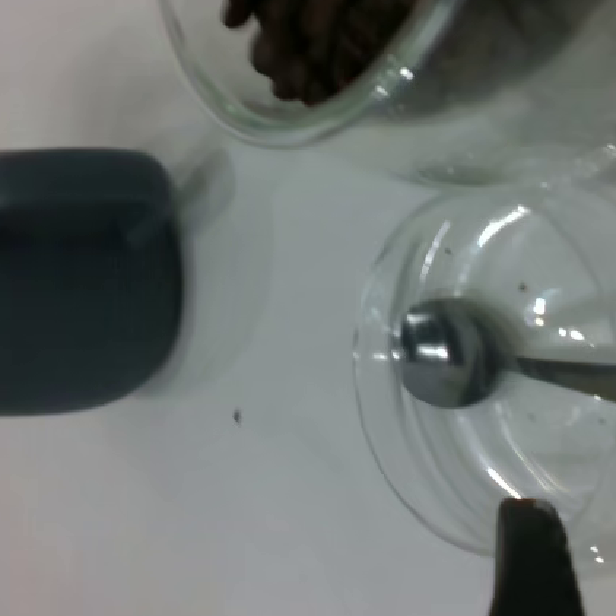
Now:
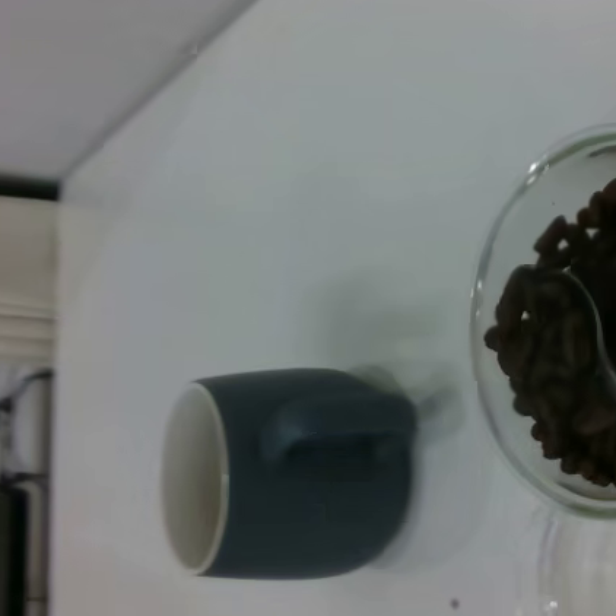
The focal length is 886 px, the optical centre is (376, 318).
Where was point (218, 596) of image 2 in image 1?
[2, 472]
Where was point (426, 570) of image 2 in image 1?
[207, 386]
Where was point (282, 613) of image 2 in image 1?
[65, 476]
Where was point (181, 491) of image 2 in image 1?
out of view
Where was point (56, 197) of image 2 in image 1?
out of view
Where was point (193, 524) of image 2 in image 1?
out of view
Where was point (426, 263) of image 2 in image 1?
out of view
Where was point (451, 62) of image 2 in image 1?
out of view
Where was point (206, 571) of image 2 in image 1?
out of view
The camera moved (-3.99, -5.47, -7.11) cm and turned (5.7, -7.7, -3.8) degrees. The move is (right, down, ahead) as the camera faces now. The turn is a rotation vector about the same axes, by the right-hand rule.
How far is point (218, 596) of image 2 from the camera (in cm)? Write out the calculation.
Match in image 1: (2, 472)
Lens distortion: small
Without the rotation = (2, 472) rotated by (-5.7, 7.7, 3.8) degrees = (118, 534)
Disparity in x = 118 - 218 = -100 px
Pixels from centre = 118 - 376 = -258 px
Depth = (focal length · move right - pixels from centre · move ahead) / disparity = (886 · (-3.99) - (-258) · (-7.11)) / (-100) = (-3535.14 - 1834.38) / (-100) = -5369.52 / (-100) = 53.7 cm
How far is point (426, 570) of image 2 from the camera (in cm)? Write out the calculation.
Match in image 1: (207, 386)
Lens distortion: small
Without the rotation = (207, 386) rotated by (-5.7, 7.7, 3.8) degrees = (320, 466)
Disparity in x = 320 - 426 = -106 px
Pixels from centre = 320 - 376 = -56 px
Depth = (focal length · move right - pixels from centre · move ahead) / disparity = (886 · (-3.99) - (-56) · (-7.11)) / (-106) = (-3535.14 - 398.16) / (-106) = -3933.3 / (-106) = 37.1 cm
